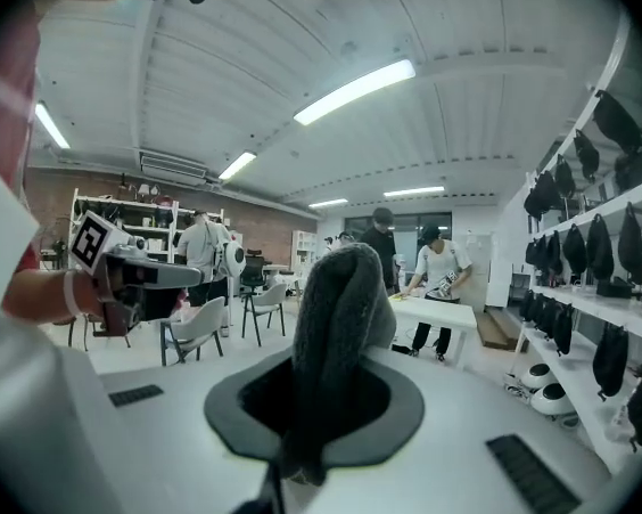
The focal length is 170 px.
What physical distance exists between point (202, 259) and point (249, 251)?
2.50 m

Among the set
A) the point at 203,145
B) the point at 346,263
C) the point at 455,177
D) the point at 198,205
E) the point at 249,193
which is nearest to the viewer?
the point at 346,263

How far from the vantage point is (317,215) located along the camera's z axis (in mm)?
5598

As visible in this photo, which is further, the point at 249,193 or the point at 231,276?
the point at 249,193

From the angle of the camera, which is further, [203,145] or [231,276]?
[203,145]

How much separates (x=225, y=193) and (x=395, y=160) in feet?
12.60

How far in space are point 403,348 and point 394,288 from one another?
79.2 cm

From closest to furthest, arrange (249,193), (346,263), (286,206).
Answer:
(346,263), (249,193), (286,206)

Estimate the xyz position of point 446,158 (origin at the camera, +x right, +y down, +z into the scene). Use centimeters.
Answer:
(210.5, -163.9, 225.2)

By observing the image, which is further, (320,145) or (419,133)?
(320,145)

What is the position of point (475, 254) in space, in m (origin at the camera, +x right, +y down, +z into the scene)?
(3.512, -0.050, 3.126)

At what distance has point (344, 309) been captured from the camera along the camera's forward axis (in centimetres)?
6.7

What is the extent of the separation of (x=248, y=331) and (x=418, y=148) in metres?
3.74

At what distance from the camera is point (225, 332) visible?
6.592 ft

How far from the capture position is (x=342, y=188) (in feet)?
12.49

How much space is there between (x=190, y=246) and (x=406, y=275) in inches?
202.52

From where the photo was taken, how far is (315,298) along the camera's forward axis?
2.82 inches

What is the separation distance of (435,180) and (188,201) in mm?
5532

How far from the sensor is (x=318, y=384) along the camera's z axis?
0.233 ft

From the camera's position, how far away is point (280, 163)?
3.07 m

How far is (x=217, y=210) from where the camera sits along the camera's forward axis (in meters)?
3.89

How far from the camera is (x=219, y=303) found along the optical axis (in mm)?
1137

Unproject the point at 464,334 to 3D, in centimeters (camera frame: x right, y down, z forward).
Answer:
(140.0, 75.5, 129.3)
